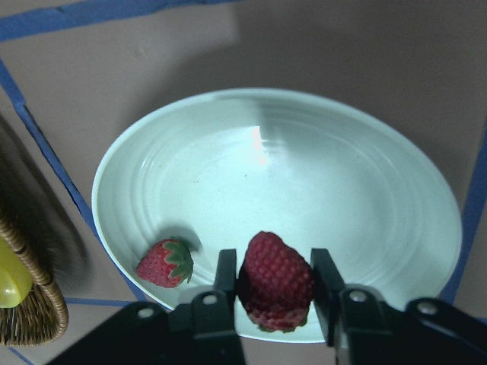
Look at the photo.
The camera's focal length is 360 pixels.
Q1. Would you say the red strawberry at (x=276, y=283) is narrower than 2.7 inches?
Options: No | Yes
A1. Yes

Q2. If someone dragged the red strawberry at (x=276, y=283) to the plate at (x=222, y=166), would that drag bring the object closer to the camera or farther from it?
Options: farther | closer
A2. farther

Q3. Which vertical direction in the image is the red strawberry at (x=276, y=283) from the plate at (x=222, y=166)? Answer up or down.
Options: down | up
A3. down

